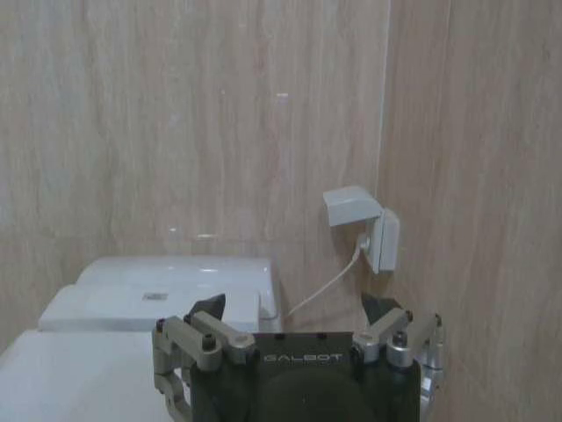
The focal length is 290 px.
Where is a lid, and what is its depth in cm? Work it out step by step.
Position in the image: (89, 307)
Endpoints: (47, 307), (258, 308)
Apparent size = sqrt((258 - 47)^2 + (308 - 307)^2) = 211 px
Real size ≈ 37.0 cm
Depth = focal length * real size / apparent size = 290 * 37.0 / 211 = 50.9 cm
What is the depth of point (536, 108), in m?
0.31
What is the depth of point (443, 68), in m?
0.47
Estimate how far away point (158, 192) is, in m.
0.74
